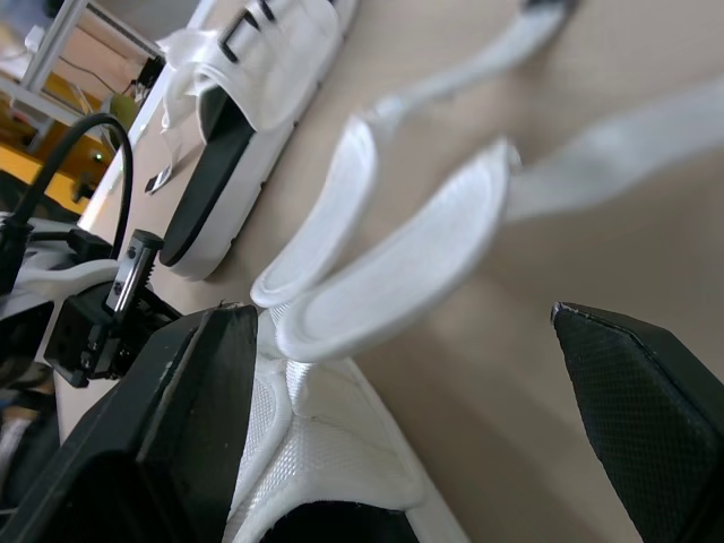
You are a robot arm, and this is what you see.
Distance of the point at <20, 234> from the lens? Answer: Roughly 19.8 centimetres.
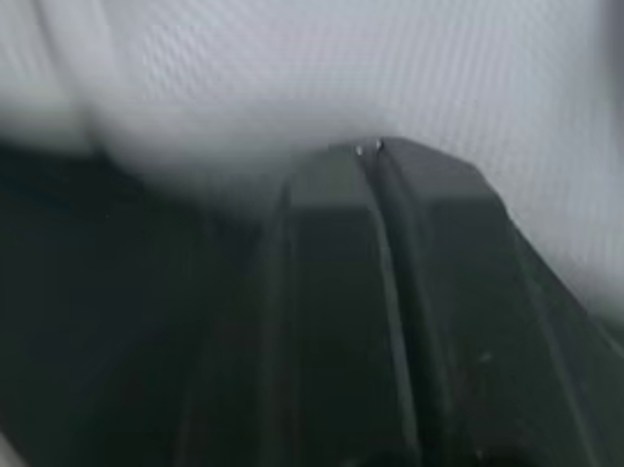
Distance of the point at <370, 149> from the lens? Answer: Roughly 9.0 centimetres.
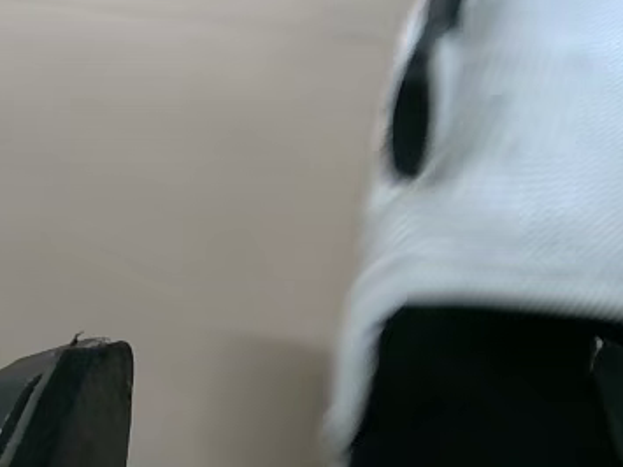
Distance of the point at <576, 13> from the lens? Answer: Roughly 11.3 centimetres.
